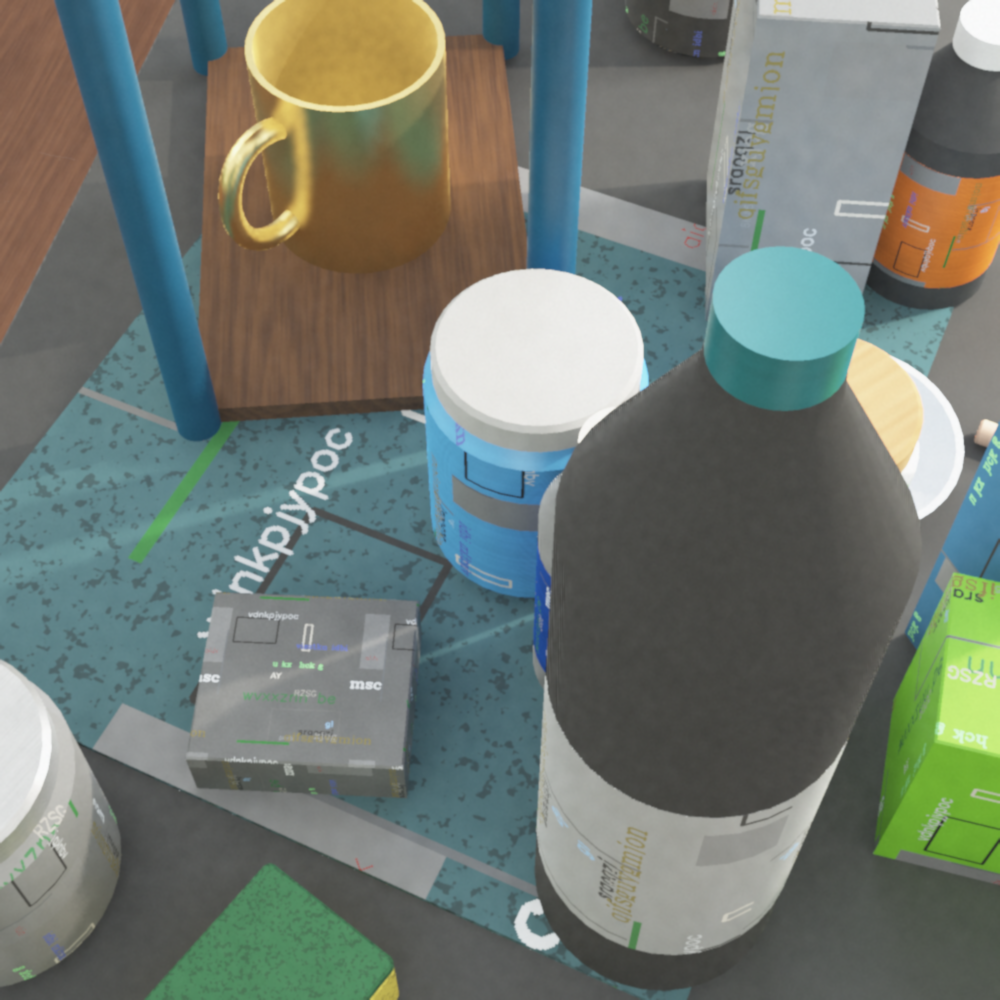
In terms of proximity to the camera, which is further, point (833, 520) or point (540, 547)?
point (540, 547)

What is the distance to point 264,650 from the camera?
58.1 centimetres

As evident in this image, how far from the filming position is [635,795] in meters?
0.409

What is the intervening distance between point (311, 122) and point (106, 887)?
31.6 cm

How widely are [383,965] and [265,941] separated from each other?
4.0 centimetres

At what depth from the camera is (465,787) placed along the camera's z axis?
0.579 meters

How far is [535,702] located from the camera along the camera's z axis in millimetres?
599

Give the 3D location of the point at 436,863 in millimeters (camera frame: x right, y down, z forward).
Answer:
(-23, 133, 563)

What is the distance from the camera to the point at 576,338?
555mm

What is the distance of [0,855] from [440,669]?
19.3 cm

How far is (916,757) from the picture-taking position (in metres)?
0.516

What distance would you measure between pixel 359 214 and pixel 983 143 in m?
0.267

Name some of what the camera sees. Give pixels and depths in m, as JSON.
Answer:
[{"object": "jar", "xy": [517, 409], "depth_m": 0.536}]

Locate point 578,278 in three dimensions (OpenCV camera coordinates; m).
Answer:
(0.029, -0.082, 0.571)

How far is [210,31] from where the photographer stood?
78.1 centimetres

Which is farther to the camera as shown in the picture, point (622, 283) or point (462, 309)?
point (622, 283)

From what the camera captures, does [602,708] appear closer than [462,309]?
Yes

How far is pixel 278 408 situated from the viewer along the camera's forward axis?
0.671 meters
